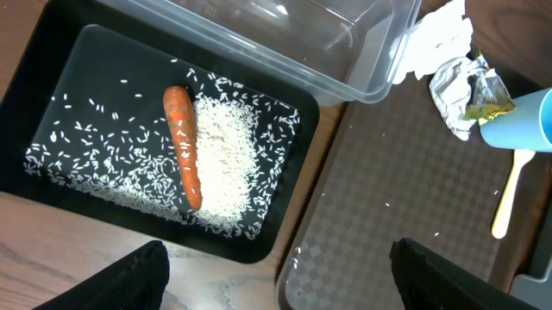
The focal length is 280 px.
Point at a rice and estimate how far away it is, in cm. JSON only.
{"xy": [229, 155], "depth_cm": 30.8}
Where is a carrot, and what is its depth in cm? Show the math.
Position in the image: (182, 147)
Edges: (173, 86), (201, 201)
Size in pixels = sqrt((201 - 173)**2 + (201 - 86)**2) = 118 px
Real size ~ 12.0 cm
Depth = focal length * real size / size in pixels = 280 * 12.0 / 118 = 28.5 cm
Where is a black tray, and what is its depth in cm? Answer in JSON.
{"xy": [112, 70], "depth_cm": 28.8}
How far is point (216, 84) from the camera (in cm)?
30.9
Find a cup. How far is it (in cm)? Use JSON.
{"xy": [520, 120], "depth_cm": 31.4}
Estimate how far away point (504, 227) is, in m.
0.38
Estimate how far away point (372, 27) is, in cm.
31.8
